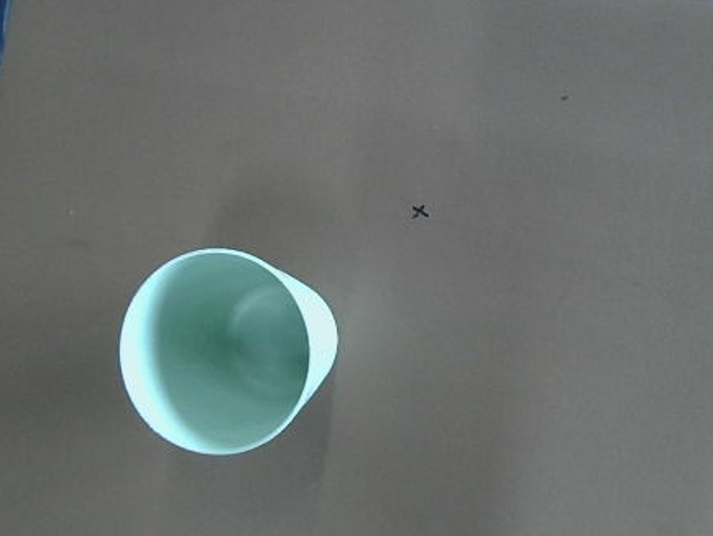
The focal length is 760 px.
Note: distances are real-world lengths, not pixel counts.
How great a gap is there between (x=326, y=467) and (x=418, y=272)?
4.04 inches

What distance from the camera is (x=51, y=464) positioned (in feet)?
1.282

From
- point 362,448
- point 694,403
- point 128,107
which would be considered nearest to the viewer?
point 694,403

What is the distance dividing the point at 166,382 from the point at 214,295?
4.9 cm

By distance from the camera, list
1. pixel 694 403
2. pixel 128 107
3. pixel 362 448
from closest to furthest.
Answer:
1. pixel 694 403
2. pixel 362 448
3. pixel 128 107

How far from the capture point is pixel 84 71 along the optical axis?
1.295ft

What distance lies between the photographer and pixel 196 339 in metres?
0.348

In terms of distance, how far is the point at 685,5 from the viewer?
33.6 centimetres

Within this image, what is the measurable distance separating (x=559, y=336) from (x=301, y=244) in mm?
129

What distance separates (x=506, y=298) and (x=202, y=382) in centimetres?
14.3

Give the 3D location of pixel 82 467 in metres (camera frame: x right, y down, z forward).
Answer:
(-0.136, 0.099, 0.387)

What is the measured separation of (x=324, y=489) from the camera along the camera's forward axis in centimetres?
36.2

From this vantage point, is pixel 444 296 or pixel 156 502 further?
pixel 156 502

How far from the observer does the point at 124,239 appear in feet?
1.271

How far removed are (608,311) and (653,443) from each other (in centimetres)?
6.2

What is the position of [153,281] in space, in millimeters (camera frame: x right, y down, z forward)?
(-77, 5, 295)

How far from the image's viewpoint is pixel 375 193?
36.2cm

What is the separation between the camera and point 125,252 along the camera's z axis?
387 mm

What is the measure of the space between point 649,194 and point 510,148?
66 mm

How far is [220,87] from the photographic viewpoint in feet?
1.246

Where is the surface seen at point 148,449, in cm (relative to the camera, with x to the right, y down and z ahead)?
(-10.2, 8.9, 38.1)

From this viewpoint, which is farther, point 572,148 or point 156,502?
point 156,502
